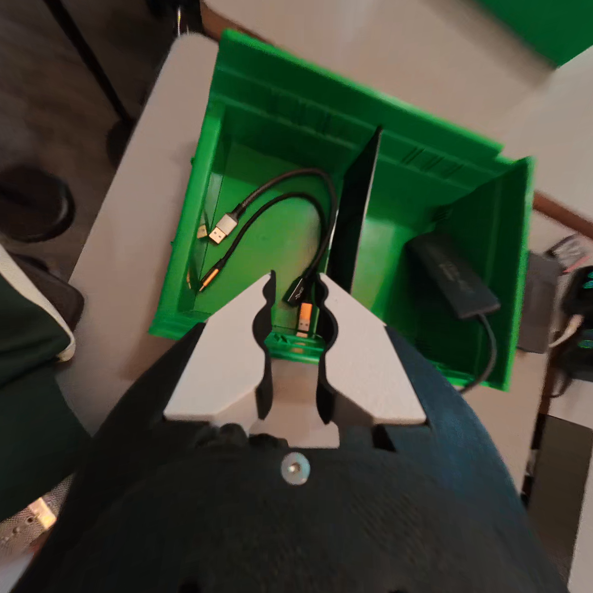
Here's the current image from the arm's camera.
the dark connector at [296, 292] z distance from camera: 26.4 cm
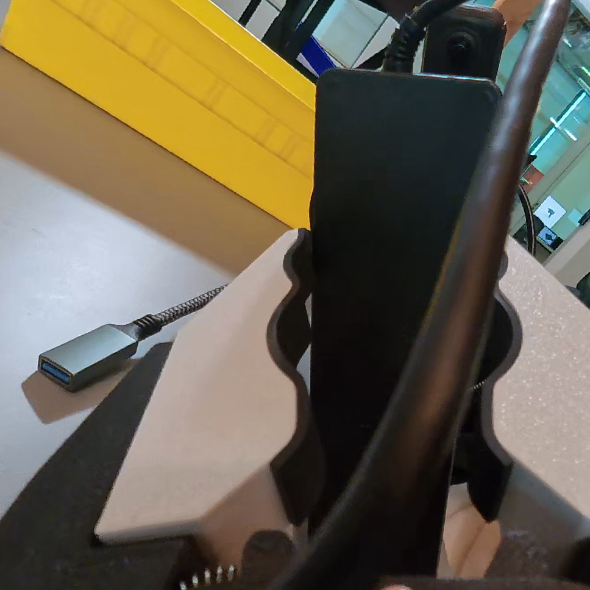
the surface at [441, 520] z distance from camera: 13.1 cm
